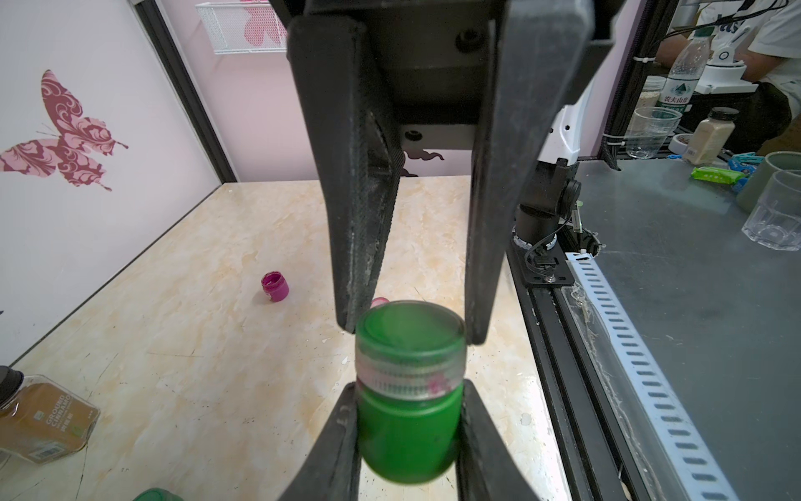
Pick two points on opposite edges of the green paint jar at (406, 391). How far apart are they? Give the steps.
True size ~ 2.9 cm
Edge pixels: (356, 390), (461, 393)
Size in pixels = sqrt((461 - 356)**2 + (393 - 390)**2) = 105 px
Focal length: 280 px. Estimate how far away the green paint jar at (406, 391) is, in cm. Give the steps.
Depth = focal length * true size / size in pixels = 280 * 2.9 / 105 = 7.7 cm
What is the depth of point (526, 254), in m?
0.44
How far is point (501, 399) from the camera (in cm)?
30.6
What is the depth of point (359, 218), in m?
0.08
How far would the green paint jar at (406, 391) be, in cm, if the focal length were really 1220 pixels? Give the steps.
Depth = focal length * true size / size in pixels = 1220 * 2.9 / 105 = 33.7 cm
